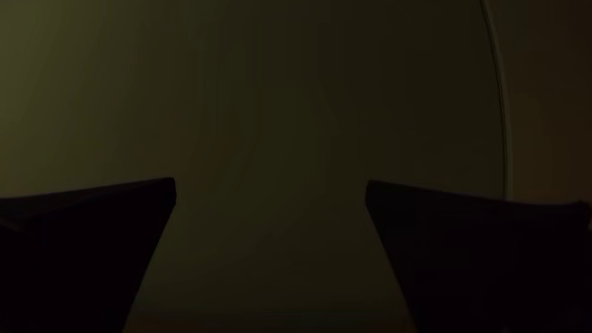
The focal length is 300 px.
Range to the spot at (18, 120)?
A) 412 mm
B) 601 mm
B
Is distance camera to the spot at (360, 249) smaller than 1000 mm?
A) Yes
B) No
A
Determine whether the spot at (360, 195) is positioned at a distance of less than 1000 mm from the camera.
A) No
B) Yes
B
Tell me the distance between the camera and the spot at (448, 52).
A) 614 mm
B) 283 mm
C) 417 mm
A
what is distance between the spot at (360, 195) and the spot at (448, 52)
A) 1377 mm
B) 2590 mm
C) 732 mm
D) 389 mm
D
